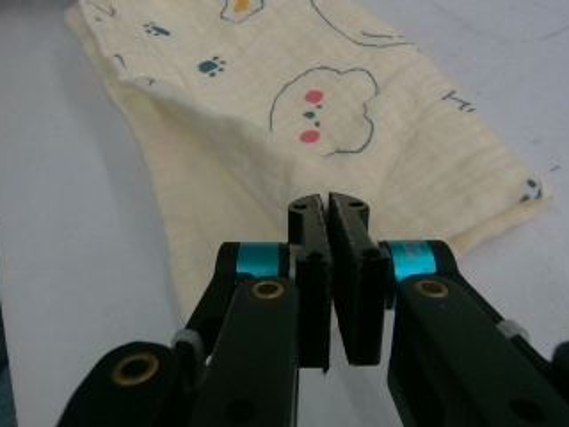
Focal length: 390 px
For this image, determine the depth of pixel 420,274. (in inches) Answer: 2.9 in, roughly.
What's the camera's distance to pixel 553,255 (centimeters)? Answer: The camera is 13.1 cm from pixel 553,255.
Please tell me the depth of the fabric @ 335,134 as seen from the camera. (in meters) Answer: The fabric @ 335,134 sits about 0.170 m away.
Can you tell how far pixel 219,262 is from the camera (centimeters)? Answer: Depth: 8.6 cm.
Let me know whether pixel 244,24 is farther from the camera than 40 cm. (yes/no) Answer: No.
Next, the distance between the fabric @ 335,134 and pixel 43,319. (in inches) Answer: Around 5.6 in.
